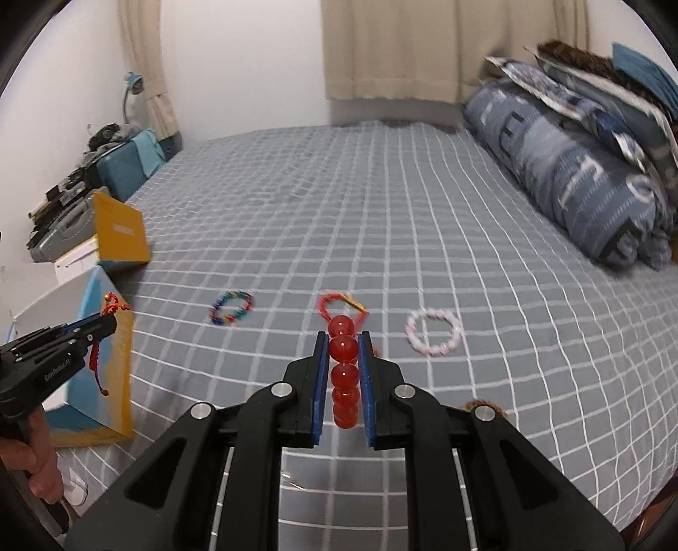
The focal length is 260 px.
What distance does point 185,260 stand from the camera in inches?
17.87

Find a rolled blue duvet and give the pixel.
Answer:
(572, 177)

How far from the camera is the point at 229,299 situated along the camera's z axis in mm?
367

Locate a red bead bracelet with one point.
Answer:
[344, 372]

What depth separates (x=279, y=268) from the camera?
0.419 meters

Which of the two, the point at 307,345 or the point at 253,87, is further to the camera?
the point at 253,87

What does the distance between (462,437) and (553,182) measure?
0.646 meters

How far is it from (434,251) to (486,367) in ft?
0.741

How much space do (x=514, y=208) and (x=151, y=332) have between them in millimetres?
805

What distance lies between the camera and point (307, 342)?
305 mm

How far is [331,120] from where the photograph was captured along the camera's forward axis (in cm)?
100.6

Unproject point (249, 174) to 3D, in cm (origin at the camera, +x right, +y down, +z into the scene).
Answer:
(-32.3, -34.2, 78.8)

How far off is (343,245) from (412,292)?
0.158 metres

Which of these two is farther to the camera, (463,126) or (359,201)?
(463,126)

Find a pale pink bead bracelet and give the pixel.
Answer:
[432,337]

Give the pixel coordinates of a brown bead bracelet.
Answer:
(480, 402)

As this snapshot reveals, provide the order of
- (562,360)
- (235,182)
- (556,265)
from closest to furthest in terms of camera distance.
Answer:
(562,360) < (556,265) < (235,182)

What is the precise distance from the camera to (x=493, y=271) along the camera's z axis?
37.5cm

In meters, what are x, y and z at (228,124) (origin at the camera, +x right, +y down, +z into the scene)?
(-0.575, -0.743, 1.028)

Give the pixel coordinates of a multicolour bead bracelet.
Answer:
(231, 307)

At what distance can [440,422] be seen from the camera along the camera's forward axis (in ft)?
0.195

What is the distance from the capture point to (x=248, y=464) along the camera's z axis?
1.76 inches
